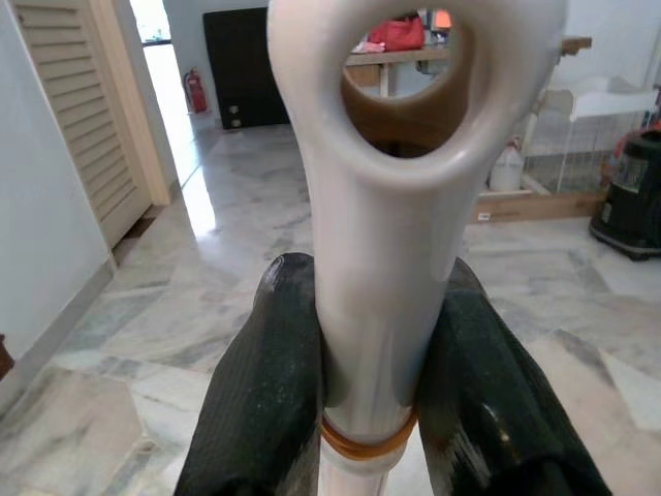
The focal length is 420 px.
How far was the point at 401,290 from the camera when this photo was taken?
0.201 ft

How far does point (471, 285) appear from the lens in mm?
86

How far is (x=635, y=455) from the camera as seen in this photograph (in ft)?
2.91

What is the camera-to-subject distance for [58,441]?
3.326 feet

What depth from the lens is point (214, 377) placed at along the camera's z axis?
0.07 meters

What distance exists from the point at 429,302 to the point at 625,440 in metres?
1.13

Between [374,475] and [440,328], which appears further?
[374,475]

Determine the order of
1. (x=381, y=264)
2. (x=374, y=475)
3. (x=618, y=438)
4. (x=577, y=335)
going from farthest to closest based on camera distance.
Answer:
(x=577, y=335) > (x=618, y=438) > (x=374, y=475) > (x=381, y=264)

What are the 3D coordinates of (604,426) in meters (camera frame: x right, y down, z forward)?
(0.611, 0.409, 0.945)

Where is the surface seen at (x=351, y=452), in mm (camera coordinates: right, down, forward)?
(4, 45, 92)

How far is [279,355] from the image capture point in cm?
6.1

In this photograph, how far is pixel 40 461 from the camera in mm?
973

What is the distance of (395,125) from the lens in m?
0.07

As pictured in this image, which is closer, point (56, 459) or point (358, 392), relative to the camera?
point (358, 392)

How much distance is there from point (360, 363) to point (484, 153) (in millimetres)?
39

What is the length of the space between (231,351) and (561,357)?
125.8cm

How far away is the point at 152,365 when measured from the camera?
121.7 centimetres

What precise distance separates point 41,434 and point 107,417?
151 mm

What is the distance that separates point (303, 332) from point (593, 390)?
1204mm

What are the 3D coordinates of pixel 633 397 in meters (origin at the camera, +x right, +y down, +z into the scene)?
(0.716, 0.364, 1.003)

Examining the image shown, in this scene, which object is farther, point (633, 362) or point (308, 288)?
point (633, 362)

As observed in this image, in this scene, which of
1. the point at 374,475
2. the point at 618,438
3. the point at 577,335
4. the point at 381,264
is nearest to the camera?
the point at 381,264

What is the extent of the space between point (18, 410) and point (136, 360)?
0.30 metres
